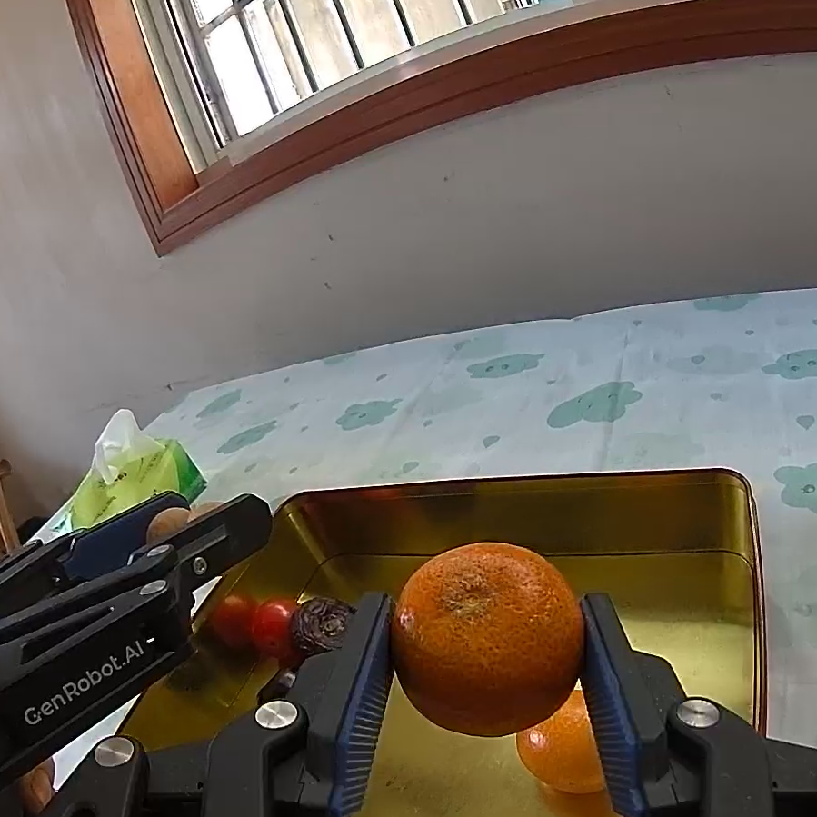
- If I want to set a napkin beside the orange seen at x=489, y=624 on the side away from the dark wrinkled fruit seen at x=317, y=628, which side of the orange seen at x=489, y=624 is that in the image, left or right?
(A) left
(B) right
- (B) right
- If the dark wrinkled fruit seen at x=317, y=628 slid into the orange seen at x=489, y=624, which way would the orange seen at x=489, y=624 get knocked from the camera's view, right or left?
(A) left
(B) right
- (B) right
